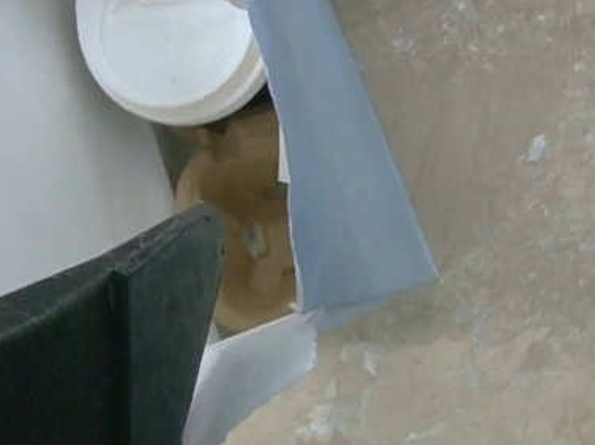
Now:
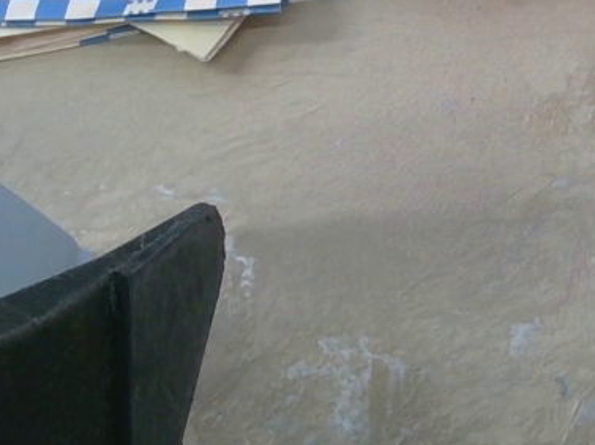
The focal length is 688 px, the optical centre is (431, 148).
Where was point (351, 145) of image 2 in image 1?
out of view
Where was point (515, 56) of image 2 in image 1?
out of view
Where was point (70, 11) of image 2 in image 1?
out of view
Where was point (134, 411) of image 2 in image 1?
on the gripper
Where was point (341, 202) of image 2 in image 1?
out of view
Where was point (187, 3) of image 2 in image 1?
out of view
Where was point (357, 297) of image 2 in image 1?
out of view
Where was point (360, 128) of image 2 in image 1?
out of view
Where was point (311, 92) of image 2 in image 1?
out of view
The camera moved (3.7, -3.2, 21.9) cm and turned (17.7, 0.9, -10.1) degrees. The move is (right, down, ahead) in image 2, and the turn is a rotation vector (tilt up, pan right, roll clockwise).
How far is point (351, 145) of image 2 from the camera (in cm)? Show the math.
In image 1: out of view, so can't triangulate
Depth ≈ 23.5 cm
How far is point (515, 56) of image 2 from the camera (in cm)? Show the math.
In image 1: out of view, so can't triangulate
Depth ≈ 24.9 cm
